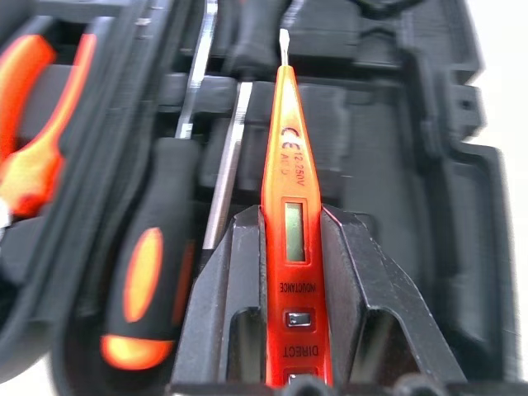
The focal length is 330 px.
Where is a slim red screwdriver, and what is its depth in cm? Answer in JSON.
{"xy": [290, 207], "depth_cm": 9.2}
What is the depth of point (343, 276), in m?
0.07
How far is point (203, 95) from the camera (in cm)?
14.1
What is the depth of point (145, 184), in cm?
12.7
